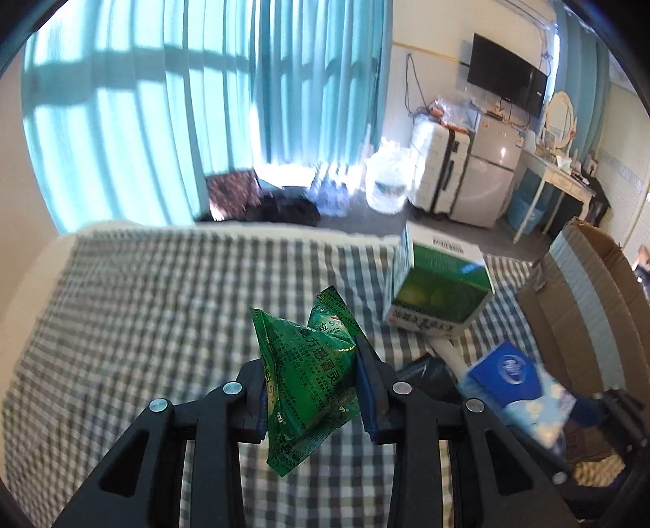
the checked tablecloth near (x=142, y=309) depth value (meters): 0.263
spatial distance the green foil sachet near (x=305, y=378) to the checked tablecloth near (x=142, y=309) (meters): 0.275
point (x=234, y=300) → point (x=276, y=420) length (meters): 0.209
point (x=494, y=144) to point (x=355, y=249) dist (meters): 1.539
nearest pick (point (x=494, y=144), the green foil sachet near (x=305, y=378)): green foil sachet near (x=305, y=378)
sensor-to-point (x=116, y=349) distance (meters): 0.225
